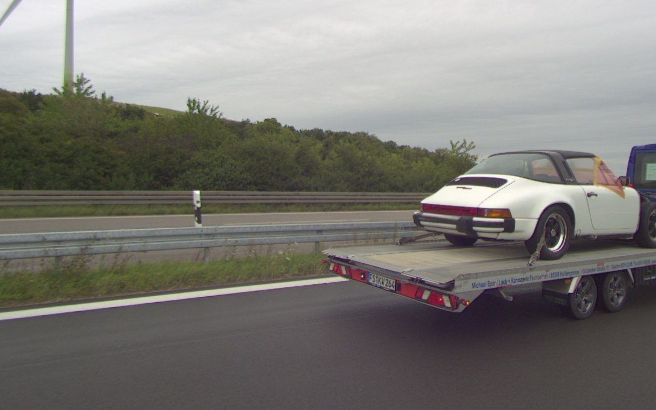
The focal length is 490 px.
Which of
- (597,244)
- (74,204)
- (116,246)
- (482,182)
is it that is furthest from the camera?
(74,204)

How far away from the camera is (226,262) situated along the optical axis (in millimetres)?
4795

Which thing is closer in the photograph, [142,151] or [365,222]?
[365,222]

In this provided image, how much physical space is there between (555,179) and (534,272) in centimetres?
140

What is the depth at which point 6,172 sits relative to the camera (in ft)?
65.6

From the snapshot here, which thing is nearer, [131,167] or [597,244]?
[597,244]

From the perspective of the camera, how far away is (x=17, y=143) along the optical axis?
68.1 ft

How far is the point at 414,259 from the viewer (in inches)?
202

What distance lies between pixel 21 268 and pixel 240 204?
15.3 meters

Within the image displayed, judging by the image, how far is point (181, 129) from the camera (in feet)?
95.5

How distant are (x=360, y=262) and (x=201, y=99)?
2568 cm

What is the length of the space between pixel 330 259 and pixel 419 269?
3.18 ft

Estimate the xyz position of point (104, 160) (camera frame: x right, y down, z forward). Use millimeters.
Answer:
(-10391, -1997, 23141)

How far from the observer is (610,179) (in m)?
8.96

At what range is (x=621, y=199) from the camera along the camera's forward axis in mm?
8051

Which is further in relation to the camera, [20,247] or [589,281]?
[20,247]

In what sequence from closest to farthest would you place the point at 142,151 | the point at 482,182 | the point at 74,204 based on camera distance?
the point at 482,182, the point at 74,204, the point at 142,151

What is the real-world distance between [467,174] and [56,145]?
851 inches

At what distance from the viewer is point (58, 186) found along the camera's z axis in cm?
1885

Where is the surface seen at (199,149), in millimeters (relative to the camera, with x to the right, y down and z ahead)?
(-6596, -2725, 25337)

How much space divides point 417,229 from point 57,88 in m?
25.2

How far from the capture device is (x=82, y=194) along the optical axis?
18964mm

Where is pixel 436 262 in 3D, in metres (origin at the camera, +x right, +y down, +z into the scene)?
(1.03, 0.52, 4.67)
